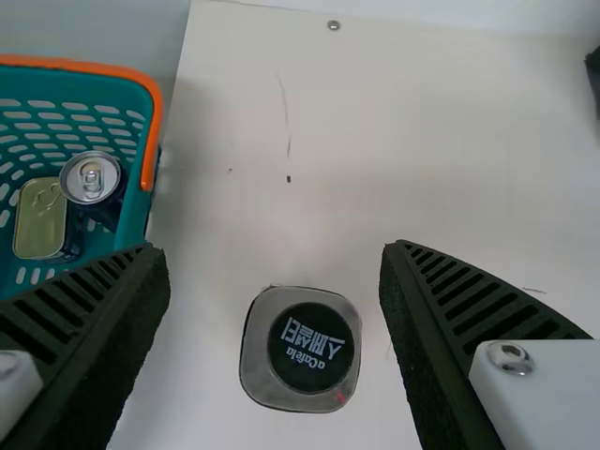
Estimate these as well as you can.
If this photo were mirrored left to right, would the tin @ x=49, y=225 end up on the left half? Return JSON. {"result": "no"}
Taking max over x of the image's centre point and the tin @ x=49, y=225, which would be picked, the object or the centre? Return JSON. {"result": "the centre"}
